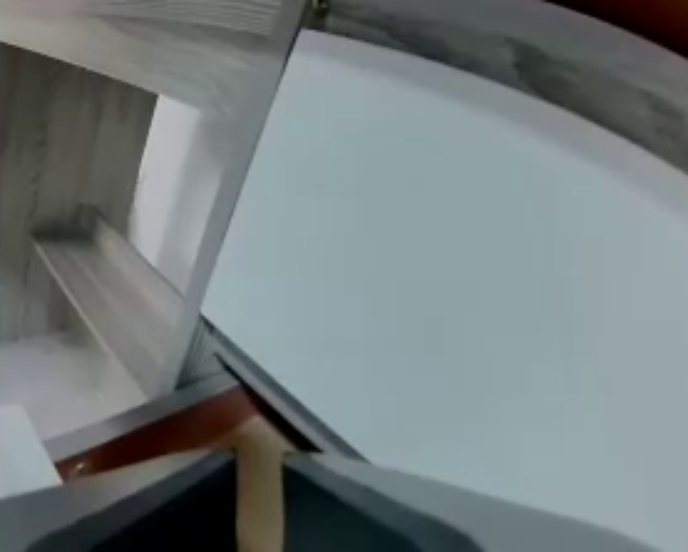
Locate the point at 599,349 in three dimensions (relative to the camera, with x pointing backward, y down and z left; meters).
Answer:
(-0.097, 0.020, -0.071)

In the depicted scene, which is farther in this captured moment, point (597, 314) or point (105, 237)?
point (105, 237)

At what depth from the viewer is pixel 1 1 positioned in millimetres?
309

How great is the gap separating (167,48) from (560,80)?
179 millimetres

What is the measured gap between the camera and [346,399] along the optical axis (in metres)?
0.135

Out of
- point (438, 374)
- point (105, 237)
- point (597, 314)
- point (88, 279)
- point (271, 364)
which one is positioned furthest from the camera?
point (105, 237)

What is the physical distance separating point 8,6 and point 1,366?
722 mm

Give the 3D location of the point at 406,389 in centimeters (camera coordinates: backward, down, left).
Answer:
(-12.4, 3.8, -2.1)

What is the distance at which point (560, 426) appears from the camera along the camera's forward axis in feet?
0.338

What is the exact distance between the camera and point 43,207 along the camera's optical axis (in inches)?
22.84

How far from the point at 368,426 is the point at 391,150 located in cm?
9.5

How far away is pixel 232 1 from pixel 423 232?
0.133 metres

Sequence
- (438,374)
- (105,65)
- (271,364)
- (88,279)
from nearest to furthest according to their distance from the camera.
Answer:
(438,374) < (271,364) < (105,65) < (88,279)

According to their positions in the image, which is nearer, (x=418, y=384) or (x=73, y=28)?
(x=418, y=384)

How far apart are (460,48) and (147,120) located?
735 millimetres

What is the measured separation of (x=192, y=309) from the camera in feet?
0.570

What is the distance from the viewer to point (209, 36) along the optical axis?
15.0 cm

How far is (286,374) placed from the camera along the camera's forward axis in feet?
0.480

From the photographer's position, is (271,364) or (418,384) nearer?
(418,384)

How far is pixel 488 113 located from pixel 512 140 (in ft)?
0.035

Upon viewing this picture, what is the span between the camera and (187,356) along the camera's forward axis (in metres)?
0.188

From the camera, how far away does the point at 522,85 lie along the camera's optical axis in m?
0.106

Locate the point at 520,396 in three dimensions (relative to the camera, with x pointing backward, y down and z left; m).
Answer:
(-0.108, 0.036, -0.054)
